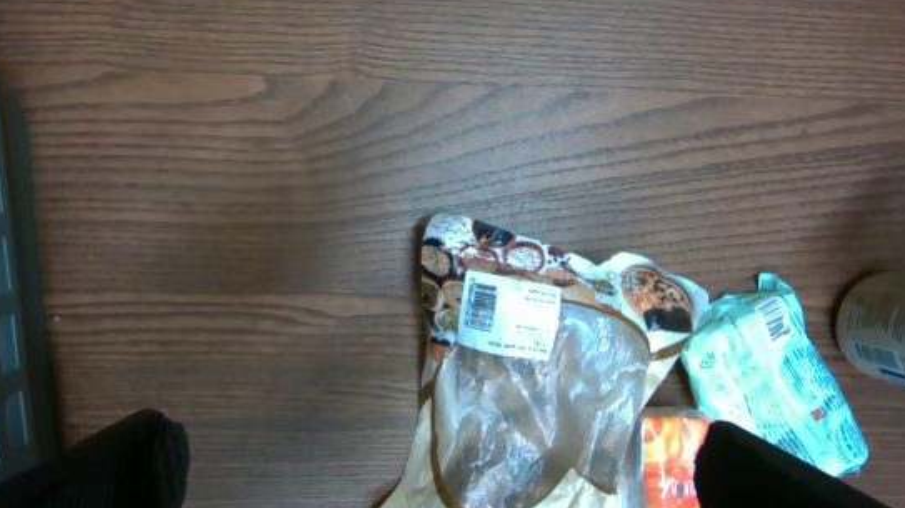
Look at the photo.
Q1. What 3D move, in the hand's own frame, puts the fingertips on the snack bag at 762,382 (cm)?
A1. right by 18.9 centimetres, down by 13.3 centimetres, forward by 17.8 centimetres

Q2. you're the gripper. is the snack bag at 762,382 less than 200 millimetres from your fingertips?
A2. no

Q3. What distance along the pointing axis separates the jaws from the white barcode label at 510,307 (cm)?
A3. 16.0 centimetres

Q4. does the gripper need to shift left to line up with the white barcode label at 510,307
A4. no

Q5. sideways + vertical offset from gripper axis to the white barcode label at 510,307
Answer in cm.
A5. right by 3.7 centimetres, down by 7.1 centimetres

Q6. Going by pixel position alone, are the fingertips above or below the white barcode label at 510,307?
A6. below

